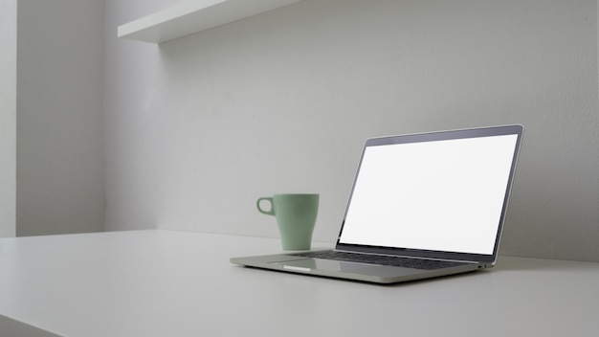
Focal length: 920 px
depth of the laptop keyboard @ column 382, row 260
1.357 m

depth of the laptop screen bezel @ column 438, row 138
1.465 m

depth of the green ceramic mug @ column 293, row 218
1.588 m

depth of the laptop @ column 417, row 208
1.430 m

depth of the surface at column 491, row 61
1.520 m

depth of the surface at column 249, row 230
1.997 m

